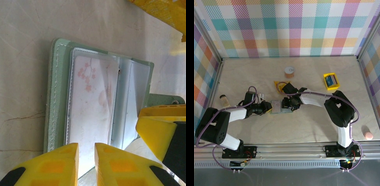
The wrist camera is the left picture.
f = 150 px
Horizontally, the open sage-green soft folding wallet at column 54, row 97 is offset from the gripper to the left.
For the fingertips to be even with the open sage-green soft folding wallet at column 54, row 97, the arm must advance 0.8 cm.
